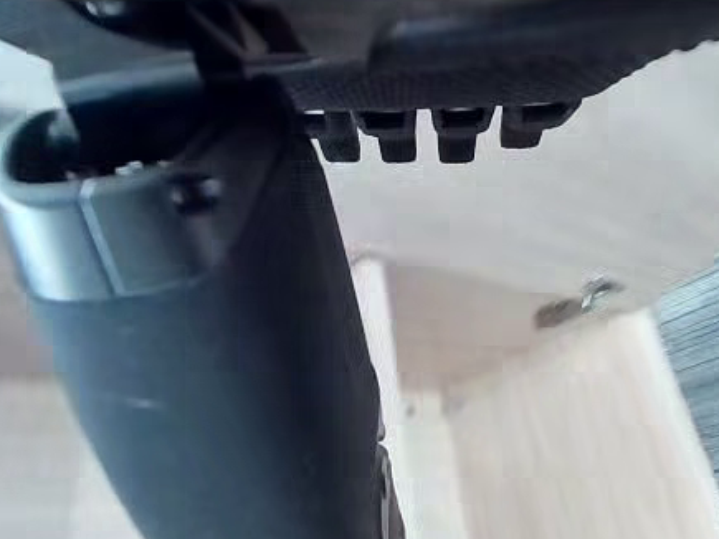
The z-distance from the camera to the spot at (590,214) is 40.1 centimeters.
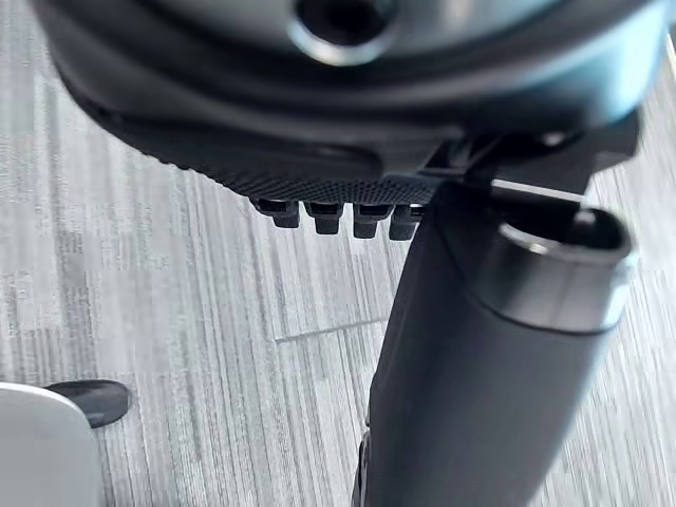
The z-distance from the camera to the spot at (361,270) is 72.8 centimeters.
